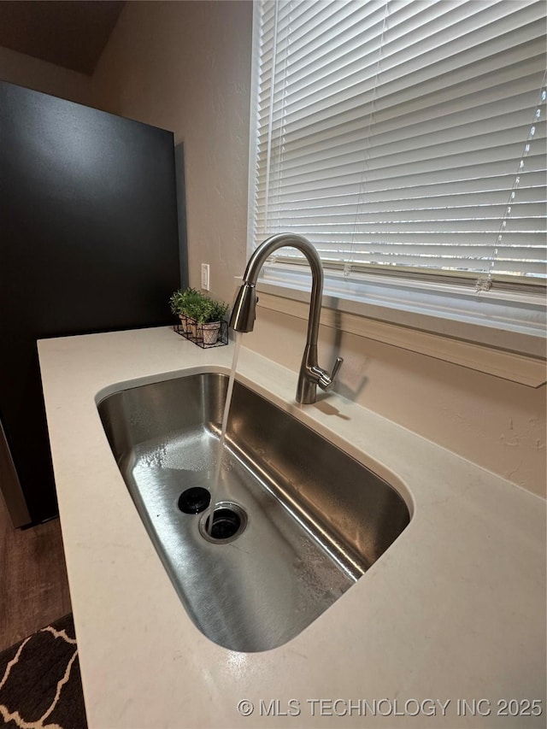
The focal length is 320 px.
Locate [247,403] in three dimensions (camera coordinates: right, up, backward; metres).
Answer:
(-0.07, -0.11, -0.90)

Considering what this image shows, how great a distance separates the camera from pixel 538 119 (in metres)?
0.47

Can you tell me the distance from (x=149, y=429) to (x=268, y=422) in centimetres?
35

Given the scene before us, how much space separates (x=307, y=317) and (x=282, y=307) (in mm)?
103

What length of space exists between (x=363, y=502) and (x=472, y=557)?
222mm

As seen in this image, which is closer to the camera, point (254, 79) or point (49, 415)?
point (49, 415)

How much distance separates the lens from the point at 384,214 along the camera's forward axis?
681mm

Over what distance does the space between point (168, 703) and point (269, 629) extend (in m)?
0.29

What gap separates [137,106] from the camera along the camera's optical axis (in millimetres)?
1665

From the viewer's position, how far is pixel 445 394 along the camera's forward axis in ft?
2.00

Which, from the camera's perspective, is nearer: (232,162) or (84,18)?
(232,162)

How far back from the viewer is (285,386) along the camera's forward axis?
0.85m

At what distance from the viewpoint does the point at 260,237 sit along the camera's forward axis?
1.00 meters

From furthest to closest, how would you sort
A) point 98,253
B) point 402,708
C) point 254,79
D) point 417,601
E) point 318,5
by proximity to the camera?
point 98,253 > point 254,79 > point 318,5 > point 417,601 > point 402,708

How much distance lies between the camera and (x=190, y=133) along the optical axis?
3.98 ft

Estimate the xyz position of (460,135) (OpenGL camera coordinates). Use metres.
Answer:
(0.32, 0.40, -0.55)

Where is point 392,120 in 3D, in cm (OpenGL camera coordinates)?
(24, 49, -63)

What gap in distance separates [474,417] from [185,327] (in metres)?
0.99

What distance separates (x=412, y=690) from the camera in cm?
28

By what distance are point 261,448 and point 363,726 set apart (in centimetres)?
63

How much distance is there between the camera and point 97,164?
1.10m

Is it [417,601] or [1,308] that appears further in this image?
[1,308]

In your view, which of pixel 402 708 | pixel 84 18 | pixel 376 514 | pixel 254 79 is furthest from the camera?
pixel 84 18
